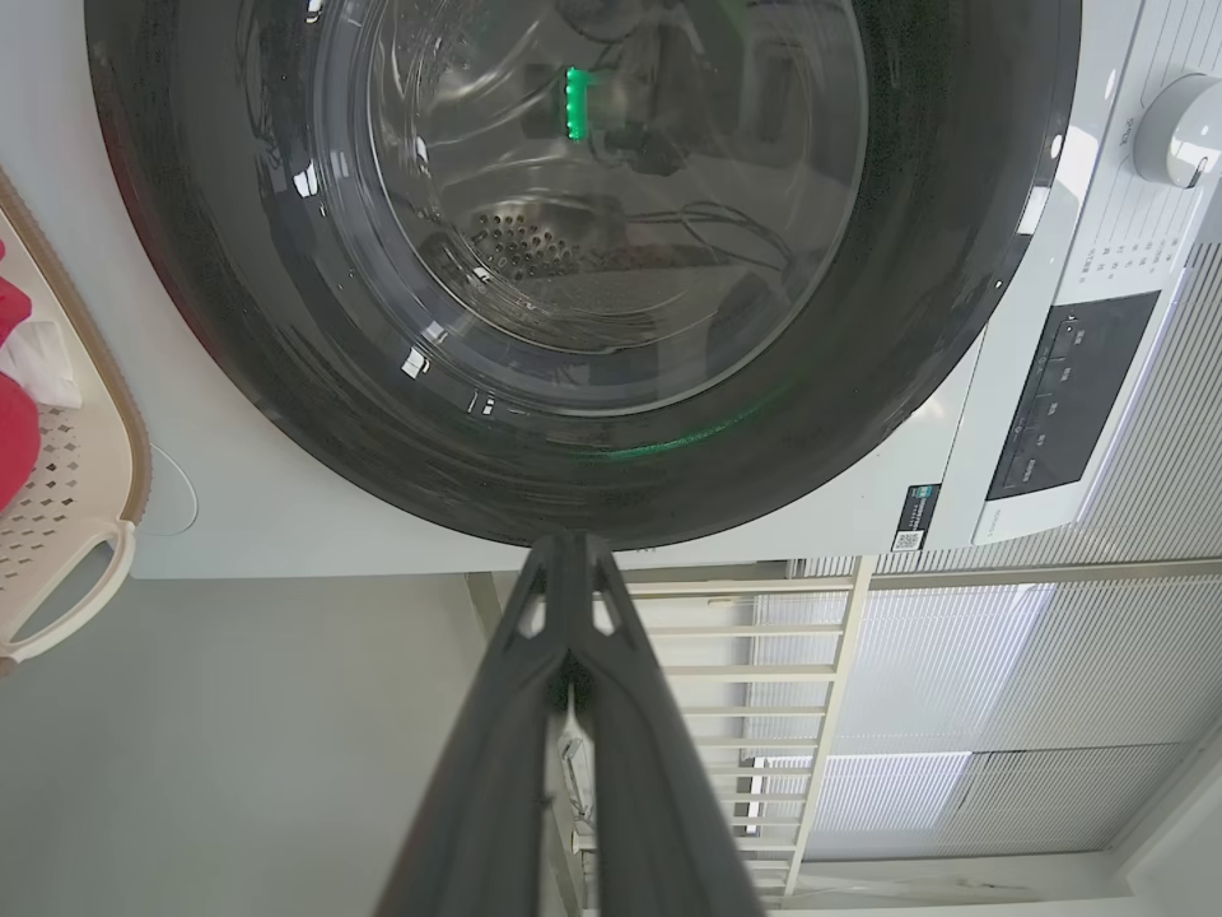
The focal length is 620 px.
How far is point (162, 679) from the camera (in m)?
0.611
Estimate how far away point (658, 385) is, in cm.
41.4
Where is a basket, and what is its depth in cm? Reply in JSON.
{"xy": [93, 422], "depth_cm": 41.6}
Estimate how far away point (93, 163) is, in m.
0.342
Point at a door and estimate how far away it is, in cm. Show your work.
Location: (919, 320)
Edge pixels: (159, 275), (1012, 275)
Size in the image = 1012 − 159 = 853 px
True size ≈ 46.6 cm
Distance from the camera = focal length × true size / size in the image = 620 × 46.6 / 853 = 33.9 cm
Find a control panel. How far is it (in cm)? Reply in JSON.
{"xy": [1060, 400], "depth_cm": 42.5}
